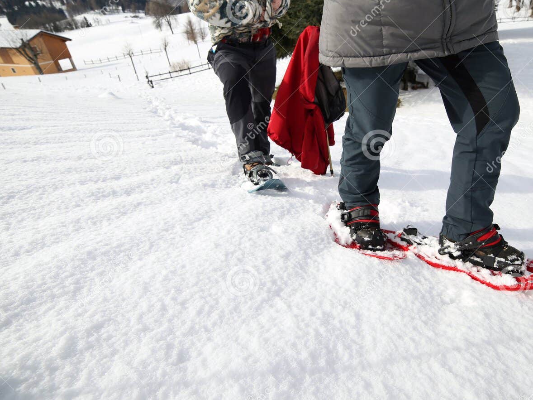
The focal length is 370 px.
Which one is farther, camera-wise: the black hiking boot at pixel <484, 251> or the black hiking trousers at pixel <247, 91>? My answer is the black hiking trousers.
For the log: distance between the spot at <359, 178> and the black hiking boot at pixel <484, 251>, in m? Best guess: 0.519m.
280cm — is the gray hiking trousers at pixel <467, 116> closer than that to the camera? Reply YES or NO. YES.
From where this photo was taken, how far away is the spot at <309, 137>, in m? Close to 1.892m.
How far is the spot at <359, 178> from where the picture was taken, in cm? The spot at <359, 178> sits about 144.1cm away.
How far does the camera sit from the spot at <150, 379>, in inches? Close to 34.5in.
